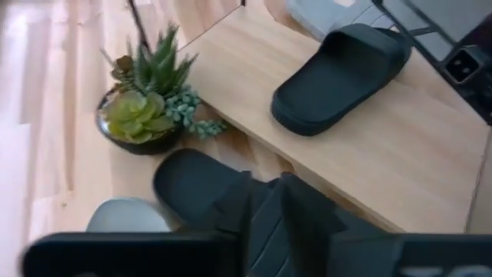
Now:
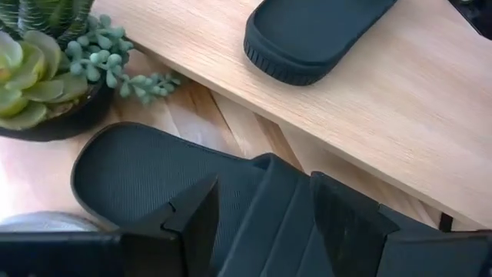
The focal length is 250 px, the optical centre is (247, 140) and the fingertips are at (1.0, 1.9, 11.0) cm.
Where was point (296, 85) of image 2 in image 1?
[302, 135]
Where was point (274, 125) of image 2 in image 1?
[288, 164]
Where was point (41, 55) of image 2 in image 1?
[154, 104]
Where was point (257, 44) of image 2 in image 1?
[277, 106]
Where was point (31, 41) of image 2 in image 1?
[150, 97]
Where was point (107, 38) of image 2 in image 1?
[188, 96]
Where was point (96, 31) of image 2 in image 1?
[182, 93]
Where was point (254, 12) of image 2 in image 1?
[280, 86]
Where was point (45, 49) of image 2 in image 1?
[156, 102]
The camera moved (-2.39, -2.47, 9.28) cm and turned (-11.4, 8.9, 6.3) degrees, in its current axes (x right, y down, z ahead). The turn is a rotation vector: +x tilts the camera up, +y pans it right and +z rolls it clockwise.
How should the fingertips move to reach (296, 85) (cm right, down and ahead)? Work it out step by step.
Same point in image 1: (302, 135)
Lens distortion: small
Corrected for the turn = (302, 135) rotated by (11.4, -8.9, -6.3) degrees = (260, 81)
Shift in x = 260 - 296 = -36 px
Pixels from centre = 260 - 247 = 13 px
Depth = (focal length * move right - pixels from centre * move ahead) / shift = (250 * (-2.39) - 13 * 9.28) / (-36) = (-597.5 - 120.64) / (-36) = -718.14 / (-36) = 19.9 cm
Right of the camera = (x - centre x) * depth / focal length = (296 - 247) * 19.9 / 250 = 3.9 cm
Down from the camera = (y - centre y) * depth / focal length = (85 - 140) * 19.9 / 250 = -4.4 cm
From the fingertips = (right, down, depth) - fingertips = (3.9, -4.4, 19.9) - (1.0, 1.9, 11.0) = (2.9, -6.3, 8.9) cm
Is that point where the fingertips would close? no
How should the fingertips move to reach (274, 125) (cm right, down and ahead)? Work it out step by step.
Same point in image 1: (288, 164)
Lens distortion: small
Corrected for the turn = (288, 164) rotated by (11.4, -8.9, -6.3) degrees = (248, 112)
Shift in x = 248 - 274 = -26 px
Pixels from centre = 248 - 247 = 1 px
Depth = (focal length * move right - pixels from centre * move ahead) / shift = (250 * (-2.39) - 1 * 9.28) / (-26) = (-597.5 - 9.28) / (-26) = -606.78 / (-26) = 23.3 cm
Right of the camera = (x - centre x) * depth / focal length = (274 - 247) * 23.3 / 250 = 2.5 cm
Down from the camera = (y - centre y) * depth / focal length = (125 - 140) * 23.3 / 250 = -1.4 cm
From the fingertips = (right, down, depth) - fingertips = (2.5, -1.4, 23.3) - (1.0, 1.9, 11.0) = (1.5, -3.3, 12.3) cm
Is that point where the fingertips would close? no
